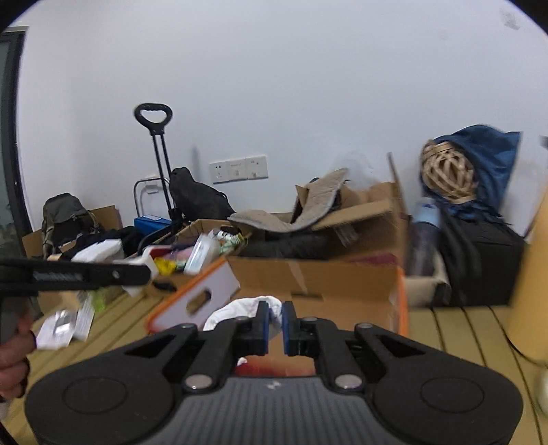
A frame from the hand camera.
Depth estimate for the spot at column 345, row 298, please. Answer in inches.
I'd estimate 16.5 in.
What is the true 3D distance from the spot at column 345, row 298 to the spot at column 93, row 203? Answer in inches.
About 65.1 in, straight-line.
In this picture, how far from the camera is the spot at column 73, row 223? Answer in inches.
That's 46.7 in.
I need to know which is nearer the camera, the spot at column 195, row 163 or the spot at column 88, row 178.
It's the spot at column 195, row 163.
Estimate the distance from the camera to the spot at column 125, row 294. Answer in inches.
Roughly 21.7 in.
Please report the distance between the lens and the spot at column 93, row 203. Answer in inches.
Somewhere near 53.1 in.
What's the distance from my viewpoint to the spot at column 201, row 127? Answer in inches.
Its depth is about 37.9 in.
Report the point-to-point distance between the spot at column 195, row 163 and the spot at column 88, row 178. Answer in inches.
Close to 35.0 in.
